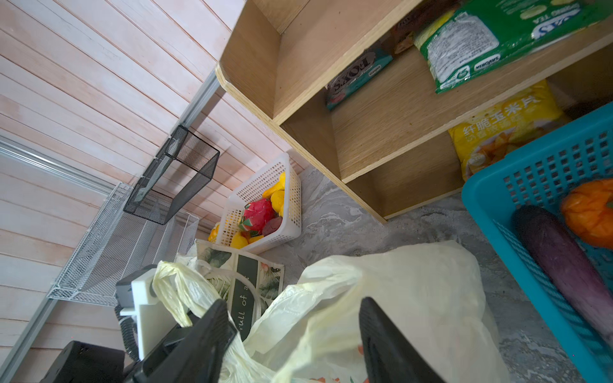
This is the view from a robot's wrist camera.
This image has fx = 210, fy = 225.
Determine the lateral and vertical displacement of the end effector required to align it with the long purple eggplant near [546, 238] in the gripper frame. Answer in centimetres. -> 30.1 to the right, 7.5 down
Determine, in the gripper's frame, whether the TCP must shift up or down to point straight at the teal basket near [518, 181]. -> down
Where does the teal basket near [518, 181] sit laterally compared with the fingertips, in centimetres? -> 28.6 to the right
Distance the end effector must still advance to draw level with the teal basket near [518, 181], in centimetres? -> 17.8
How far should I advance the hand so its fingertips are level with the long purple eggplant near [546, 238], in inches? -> 5.3
